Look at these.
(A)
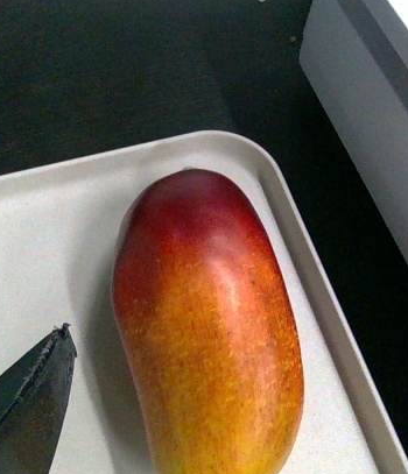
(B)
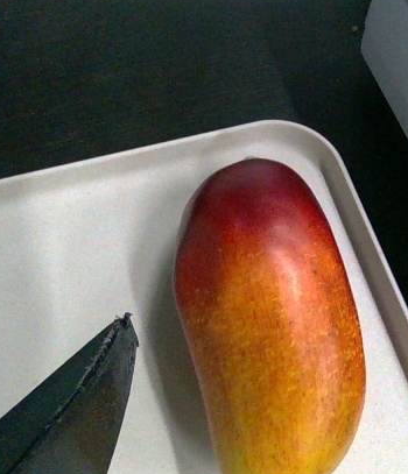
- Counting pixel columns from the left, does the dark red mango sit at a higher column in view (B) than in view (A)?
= yes
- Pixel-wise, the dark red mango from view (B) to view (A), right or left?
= left
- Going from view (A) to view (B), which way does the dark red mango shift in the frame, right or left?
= right
